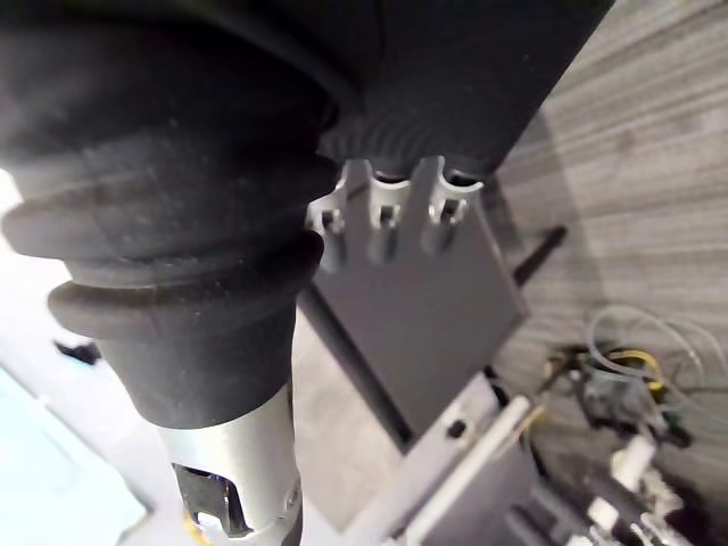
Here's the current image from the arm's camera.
A string stretched from the spot at x=488, y=245 to the spot at x=656, y=289 would measure 43.3 cm.
The spot at x=403, y=114 appears at a camera distance of 6.2 cm.
The actual distance between the spot at x=240, y=449 and the spot at x=66, y=88 is close to 7.2 cm.
The spot at x=488, y=245 lies at roughly 59.4 cm from the camera.
